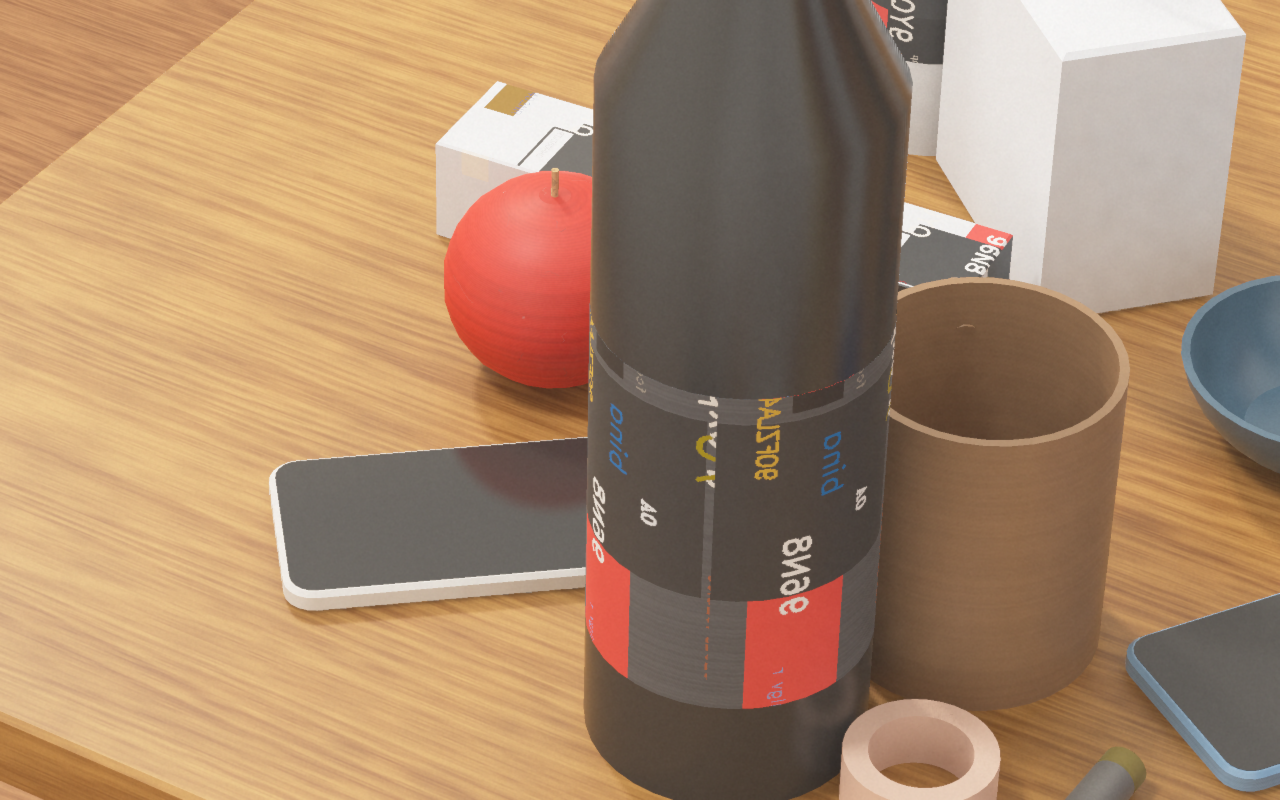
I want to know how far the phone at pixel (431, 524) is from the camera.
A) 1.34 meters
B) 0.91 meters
A) 1.34 meters

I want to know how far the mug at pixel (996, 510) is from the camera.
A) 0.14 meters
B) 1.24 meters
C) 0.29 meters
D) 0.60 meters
B) 1.24 meters

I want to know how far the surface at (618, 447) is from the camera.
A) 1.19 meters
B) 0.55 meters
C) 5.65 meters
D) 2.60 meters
A) 1.19 meters

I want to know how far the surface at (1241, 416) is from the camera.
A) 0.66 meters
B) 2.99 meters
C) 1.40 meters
C) 1.40 meters

